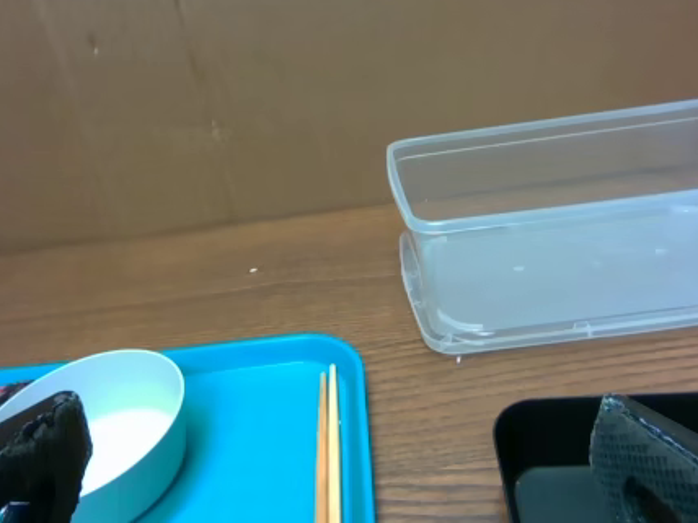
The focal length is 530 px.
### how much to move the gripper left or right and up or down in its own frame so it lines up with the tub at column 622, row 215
right: 6.9 inches, then down: 2.3 inches

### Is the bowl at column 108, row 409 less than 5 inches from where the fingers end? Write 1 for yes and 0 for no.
0

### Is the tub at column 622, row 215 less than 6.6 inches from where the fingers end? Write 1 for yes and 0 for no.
0

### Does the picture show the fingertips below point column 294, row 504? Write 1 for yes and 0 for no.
0

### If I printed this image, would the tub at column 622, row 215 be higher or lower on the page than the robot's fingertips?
higher

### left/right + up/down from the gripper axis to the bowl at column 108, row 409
left: 6.2 inches, then down: 7.6 inches

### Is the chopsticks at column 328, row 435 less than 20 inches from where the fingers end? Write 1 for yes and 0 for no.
1

